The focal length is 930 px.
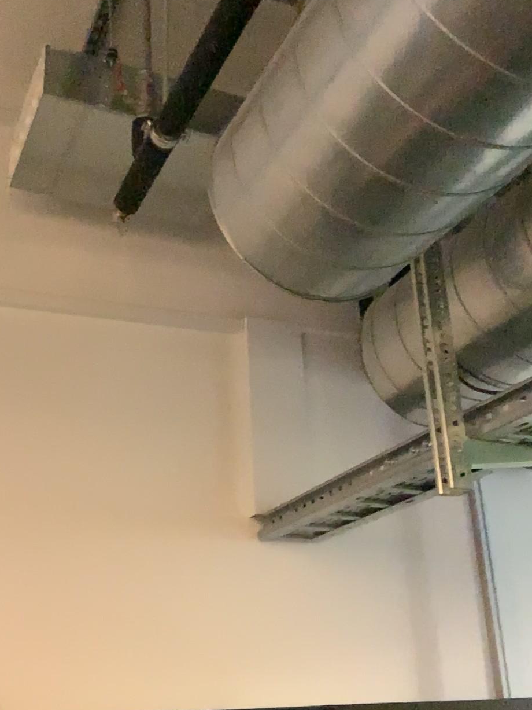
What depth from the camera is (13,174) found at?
98.0 inches

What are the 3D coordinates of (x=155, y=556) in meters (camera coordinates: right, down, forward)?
(-0.30, 0.55, 2.54)

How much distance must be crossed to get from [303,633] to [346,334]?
963 mm

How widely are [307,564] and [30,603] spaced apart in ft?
2.62

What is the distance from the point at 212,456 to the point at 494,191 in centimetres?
132

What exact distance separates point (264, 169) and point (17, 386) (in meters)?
1.37

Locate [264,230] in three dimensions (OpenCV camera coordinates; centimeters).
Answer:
(0, -20, 147)

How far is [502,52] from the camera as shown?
1.05 m

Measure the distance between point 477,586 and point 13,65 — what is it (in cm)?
204

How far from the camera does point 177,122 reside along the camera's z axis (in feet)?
5.72

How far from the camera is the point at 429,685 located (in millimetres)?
2726

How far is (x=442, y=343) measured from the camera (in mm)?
2054

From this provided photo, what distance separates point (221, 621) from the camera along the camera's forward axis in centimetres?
255

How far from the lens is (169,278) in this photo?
9.42ft

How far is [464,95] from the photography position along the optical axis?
3.68 ft

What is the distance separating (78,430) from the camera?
8.47ft

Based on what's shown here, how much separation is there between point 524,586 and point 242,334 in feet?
4.01

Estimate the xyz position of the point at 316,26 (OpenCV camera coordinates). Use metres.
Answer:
(0.07, -0.45, 1.26)
